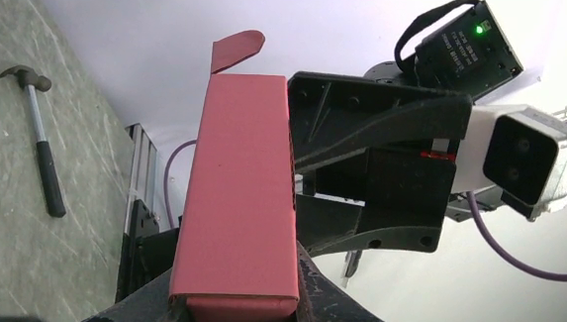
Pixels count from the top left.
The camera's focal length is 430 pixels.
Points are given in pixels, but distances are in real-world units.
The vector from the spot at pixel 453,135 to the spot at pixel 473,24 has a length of 104 millimetres.
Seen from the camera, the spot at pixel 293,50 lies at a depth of 752 millimetres.
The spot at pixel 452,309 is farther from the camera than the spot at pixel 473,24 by 1655 millimetres.
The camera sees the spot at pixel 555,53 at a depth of 940 millimetres.
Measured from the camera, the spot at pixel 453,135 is 233 millimetres away.
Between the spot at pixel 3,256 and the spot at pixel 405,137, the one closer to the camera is the spot at pixel 405,137.
